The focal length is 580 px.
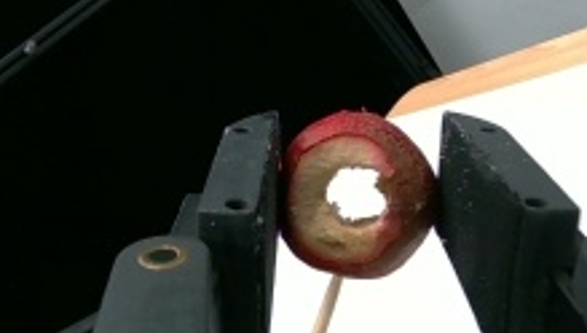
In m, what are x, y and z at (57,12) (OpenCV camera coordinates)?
(-0.480, -0.315, 1.179)

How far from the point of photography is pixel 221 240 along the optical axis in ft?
0.25

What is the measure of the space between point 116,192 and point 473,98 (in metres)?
0.89

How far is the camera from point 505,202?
7.7cm

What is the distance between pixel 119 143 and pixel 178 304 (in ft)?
3.99

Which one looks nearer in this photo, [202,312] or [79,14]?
[202,312]

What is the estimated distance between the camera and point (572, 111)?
369 millimetres

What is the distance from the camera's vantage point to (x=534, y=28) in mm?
1637

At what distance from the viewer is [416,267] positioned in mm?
364

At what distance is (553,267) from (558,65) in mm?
433

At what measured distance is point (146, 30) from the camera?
127.3 centimetres

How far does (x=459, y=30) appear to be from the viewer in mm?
1789

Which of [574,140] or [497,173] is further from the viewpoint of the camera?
[574,140]

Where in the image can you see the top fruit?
[360, 194]

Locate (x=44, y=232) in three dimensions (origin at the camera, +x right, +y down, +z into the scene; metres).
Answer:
(-0.478, 0.125, 1.144)

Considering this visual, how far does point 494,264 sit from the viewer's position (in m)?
0.08

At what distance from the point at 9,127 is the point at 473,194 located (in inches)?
46.64

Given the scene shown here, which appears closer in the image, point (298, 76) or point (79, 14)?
point (79, 14)
